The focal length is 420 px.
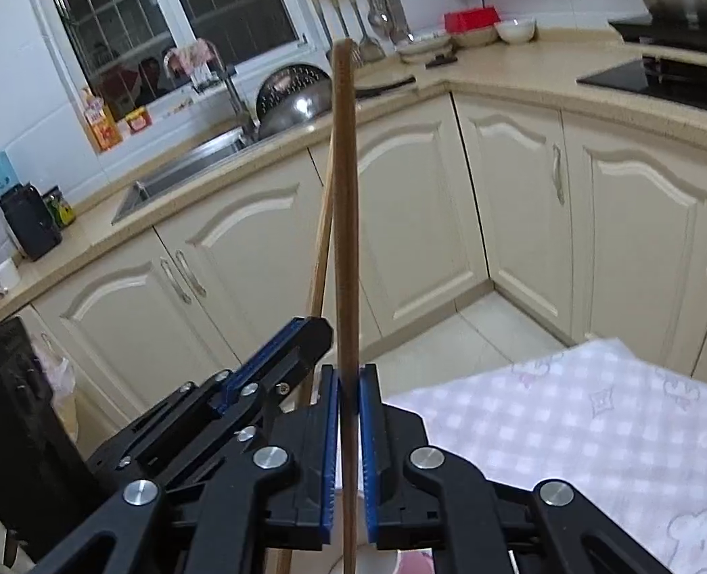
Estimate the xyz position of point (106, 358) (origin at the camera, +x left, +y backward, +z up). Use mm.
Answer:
(701, -1030, -210)

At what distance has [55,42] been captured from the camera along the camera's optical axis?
1029mm

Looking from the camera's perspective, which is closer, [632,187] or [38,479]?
[38,479]

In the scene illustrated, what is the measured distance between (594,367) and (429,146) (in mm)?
908

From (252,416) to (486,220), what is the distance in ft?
3.98

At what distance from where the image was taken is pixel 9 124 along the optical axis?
1.03 meters

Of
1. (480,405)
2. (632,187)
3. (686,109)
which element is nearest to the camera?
(480,405)

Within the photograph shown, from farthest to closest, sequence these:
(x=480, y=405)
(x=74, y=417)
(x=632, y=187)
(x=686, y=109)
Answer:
1. (x=74, y=417)
2. (x=632, y=187)
3. (x=686, y=109)
4. (x=480, y=405)

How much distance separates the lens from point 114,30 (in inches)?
44.85

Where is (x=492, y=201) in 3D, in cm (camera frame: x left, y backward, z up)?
(-40.5, -115.6, 24.8)

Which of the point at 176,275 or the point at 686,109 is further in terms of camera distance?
the point at 176,275

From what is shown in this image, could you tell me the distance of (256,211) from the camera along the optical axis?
1.01 m

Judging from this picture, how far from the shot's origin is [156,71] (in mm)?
1284

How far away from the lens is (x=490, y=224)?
122.7cm

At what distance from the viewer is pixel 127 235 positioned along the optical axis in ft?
3.00

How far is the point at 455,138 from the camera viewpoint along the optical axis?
3.663ft

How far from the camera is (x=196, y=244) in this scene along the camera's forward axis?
3.250 feet

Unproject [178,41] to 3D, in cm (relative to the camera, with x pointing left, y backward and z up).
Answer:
(64.8, -125.8, 90.6)

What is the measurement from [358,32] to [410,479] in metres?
1.66

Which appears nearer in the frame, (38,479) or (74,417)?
(38,479)

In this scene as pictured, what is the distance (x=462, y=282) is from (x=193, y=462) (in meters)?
1.33

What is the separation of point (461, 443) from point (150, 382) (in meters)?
1.07

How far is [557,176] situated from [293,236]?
0.67 metres
